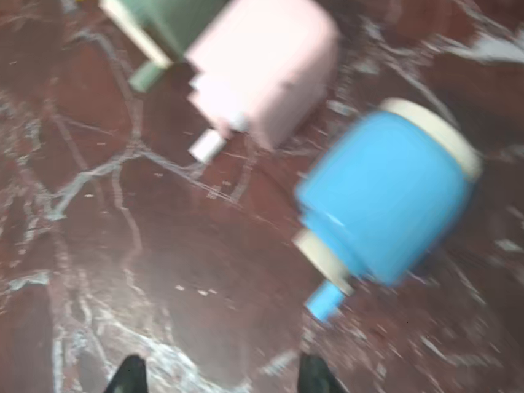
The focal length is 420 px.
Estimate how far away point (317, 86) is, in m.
0.238
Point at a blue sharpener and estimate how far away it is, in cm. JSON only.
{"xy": [385, 192], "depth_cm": 17.3}
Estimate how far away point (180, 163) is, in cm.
28.8
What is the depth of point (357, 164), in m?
0.181
